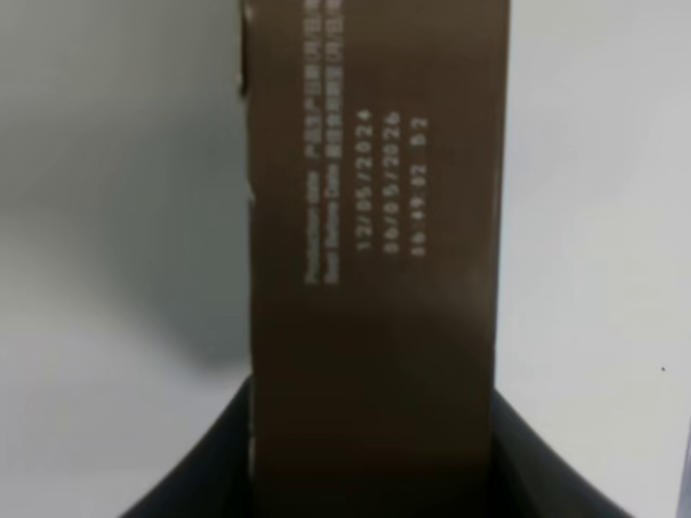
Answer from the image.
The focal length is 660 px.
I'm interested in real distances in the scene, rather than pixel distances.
- est. distance pixel (462,134) to pixel (584,49): 0.15 m
- distance between pixel (109,286) and pixel (482,135): 0.13 m
- d(pixel (439,173), pixel (163,371)): 0.14 m
- lens-to-pixel (462,134) distance: 0.08 m
- camera depth of pixel (248,84): 0.08 m
- depth of pixel (482,135): 0.08 m
